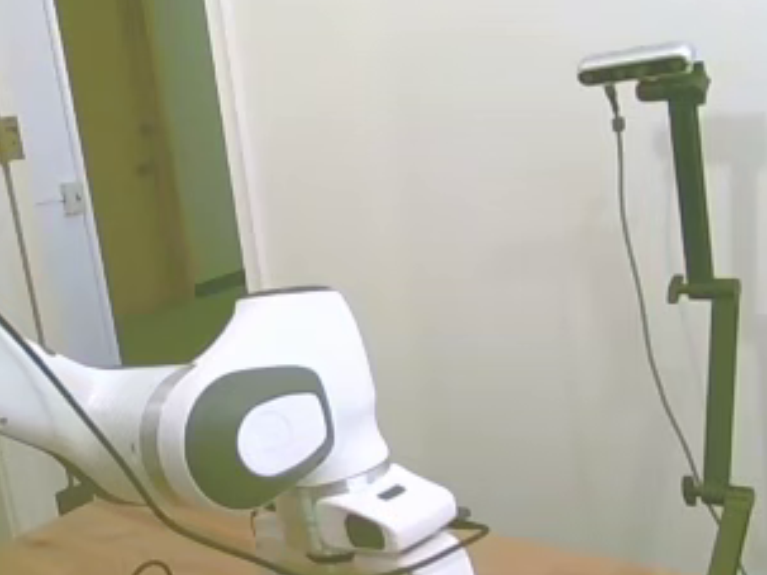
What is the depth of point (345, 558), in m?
0.684
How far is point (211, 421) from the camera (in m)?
0.585
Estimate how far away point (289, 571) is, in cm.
75.0
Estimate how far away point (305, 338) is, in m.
0.647
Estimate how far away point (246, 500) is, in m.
0.602
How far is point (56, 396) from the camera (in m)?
0.643
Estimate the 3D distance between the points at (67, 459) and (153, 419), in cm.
9.2
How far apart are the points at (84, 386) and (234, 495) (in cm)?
13.9
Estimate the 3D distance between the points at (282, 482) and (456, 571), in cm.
13.3
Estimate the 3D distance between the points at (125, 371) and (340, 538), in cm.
18.4
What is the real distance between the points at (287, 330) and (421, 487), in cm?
14.1
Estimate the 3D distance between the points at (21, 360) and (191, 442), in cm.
12.5
